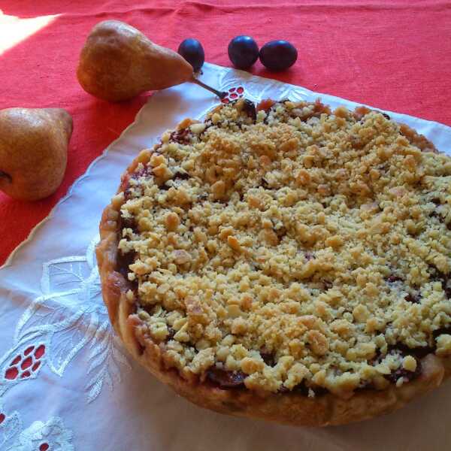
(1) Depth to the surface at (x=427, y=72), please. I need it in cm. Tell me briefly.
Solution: 72.7 cm, roughly.
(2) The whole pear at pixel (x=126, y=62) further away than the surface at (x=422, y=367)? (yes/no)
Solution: yes
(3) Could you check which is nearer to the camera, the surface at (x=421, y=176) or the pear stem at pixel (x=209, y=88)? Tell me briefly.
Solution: The surface at (x=421, y=176) is nearer the lens.
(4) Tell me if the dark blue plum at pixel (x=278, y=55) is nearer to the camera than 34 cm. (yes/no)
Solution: no
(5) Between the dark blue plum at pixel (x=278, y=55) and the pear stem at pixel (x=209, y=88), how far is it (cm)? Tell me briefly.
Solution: About 7.3 cm, straight-line.
